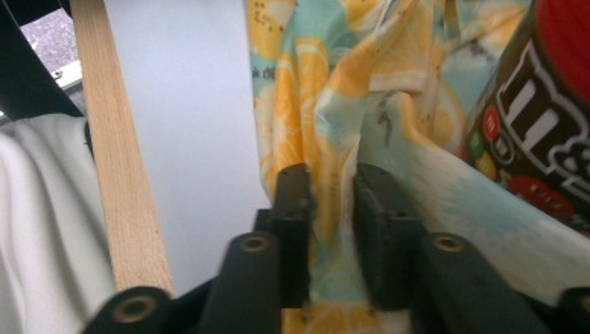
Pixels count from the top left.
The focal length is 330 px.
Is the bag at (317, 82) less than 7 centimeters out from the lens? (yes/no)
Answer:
no
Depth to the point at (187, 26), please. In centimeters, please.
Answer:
approx. 16.8 centimeters
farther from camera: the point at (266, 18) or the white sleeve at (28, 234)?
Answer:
the white sleeve at (28, 234)
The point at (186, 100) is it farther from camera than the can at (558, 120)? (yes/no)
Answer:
yes
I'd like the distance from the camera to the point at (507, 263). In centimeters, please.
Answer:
approx. 7.4 centimeters
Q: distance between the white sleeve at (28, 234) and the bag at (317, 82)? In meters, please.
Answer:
approx. 0.179 meters
